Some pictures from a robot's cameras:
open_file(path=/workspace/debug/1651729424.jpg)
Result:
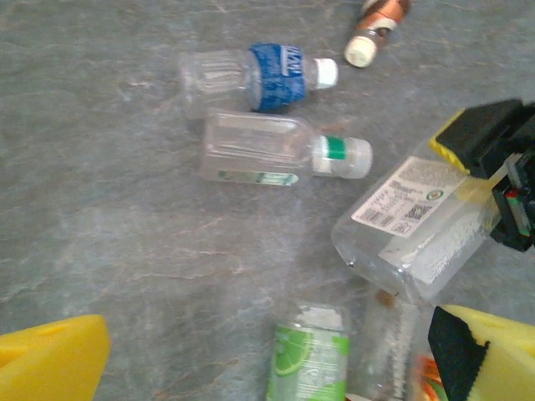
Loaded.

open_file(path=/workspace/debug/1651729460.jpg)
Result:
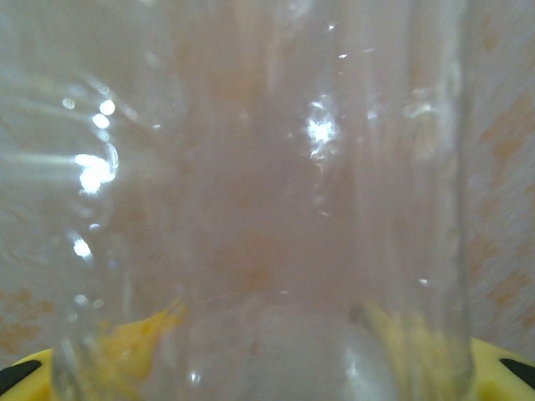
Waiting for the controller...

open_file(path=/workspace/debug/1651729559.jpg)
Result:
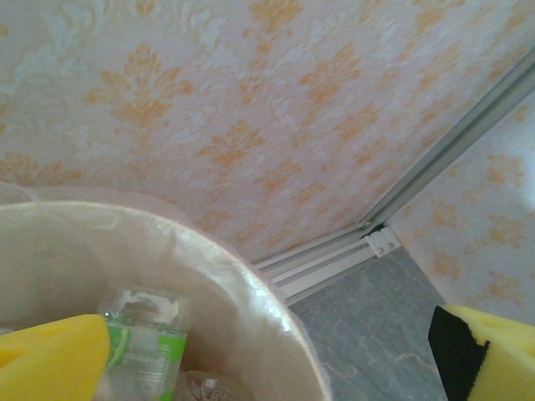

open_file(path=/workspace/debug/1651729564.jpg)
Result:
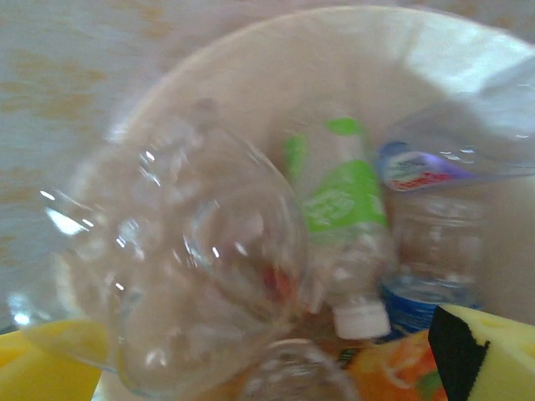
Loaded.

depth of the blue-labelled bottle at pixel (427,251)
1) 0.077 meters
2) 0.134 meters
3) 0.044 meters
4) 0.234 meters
4

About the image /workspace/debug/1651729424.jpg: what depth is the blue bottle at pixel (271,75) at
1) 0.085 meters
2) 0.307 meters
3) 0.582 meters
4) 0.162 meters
2

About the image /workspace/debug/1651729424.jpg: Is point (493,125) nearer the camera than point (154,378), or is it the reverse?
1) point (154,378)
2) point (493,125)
2

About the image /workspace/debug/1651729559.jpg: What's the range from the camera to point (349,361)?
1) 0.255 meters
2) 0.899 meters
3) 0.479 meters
3

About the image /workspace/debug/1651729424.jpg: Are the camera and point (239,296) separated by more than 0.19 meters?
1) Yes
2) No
1

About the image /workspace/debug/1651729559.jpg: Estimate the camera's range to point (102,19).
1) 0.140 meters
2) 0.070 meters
1

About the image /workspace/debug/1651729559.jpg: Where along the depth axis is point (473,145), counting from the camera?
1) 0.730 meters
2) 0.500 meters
2

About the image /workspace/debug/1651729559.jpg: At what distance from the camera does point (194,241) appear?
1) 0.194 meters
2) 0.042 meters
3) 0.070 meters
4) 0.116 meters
1

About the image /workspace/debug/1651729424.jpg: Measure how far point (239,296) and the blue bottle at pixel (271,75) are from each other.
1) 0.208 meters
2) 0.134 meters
1

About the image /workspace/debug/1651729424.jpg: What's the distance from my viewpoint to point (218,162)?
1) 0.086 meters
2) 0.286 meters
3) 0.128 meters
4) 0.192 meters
2

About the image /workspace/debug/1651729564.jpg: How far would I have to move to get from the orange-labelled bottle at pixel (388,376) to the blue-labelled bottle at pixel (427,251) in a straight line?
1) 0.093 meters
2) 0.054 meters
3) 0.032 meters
1

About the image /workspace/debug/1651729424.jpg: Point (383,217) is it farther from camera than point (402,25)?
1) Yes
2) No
2

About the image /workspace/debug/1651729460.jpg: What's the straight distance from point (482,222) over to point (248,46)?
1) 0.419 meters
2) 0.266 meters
2

